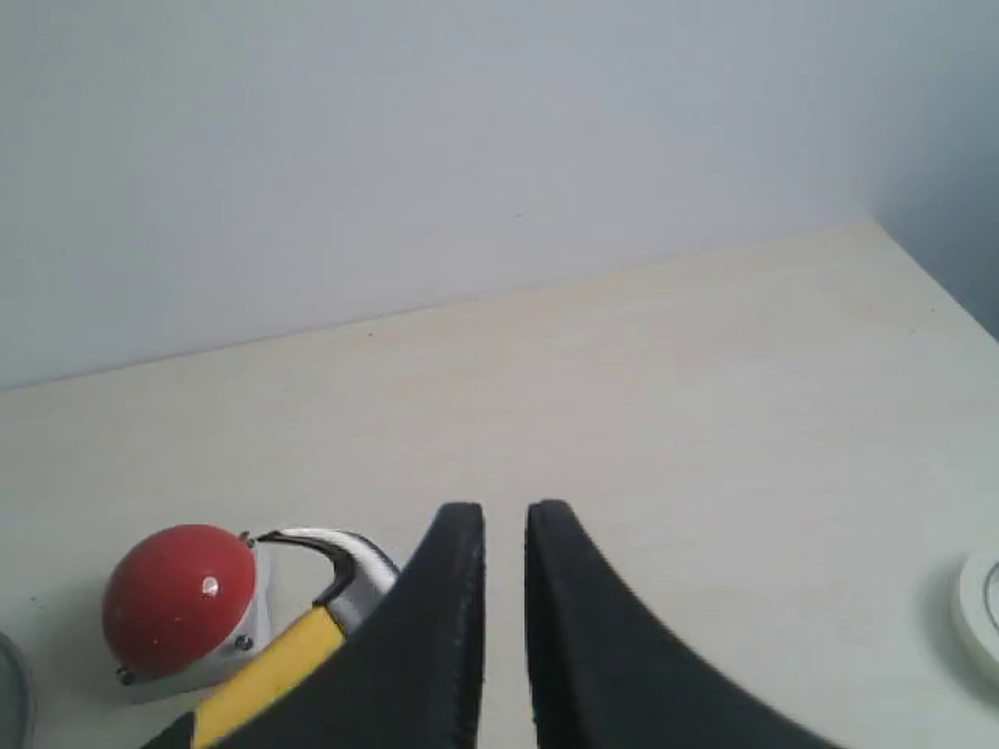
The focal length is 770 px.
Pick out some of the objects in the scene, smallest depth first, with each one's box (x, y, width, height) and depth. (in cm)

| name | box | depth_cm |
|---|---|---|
| white round object | [952, 549, 47, 134] | 43.0 |
| red emergency stop button | [103, 524, 153, 153] | 43.7 |

